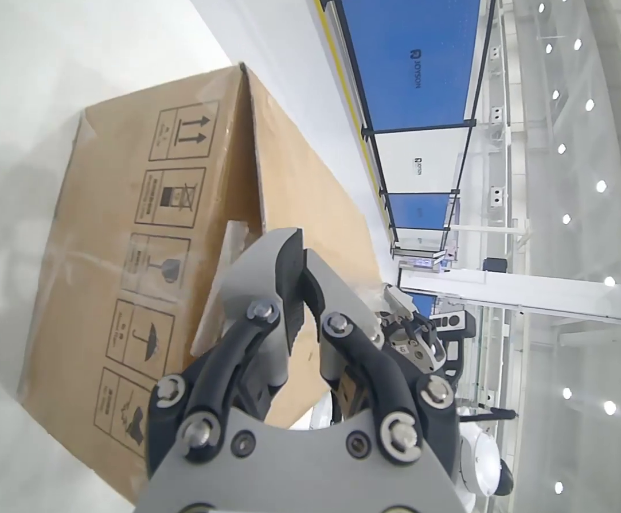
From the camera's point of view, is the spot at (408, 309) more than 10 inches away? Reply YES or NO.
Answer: YES
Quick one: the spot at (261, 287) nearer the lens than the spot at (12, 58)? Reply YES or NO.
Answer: YES
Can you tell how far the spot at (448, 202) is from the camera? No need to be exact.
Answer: 162 inches
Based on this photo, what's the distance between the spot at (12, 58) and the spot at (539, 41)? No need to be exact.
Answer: 306 inches
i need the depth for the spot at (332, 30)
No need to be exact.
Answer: 82 inches
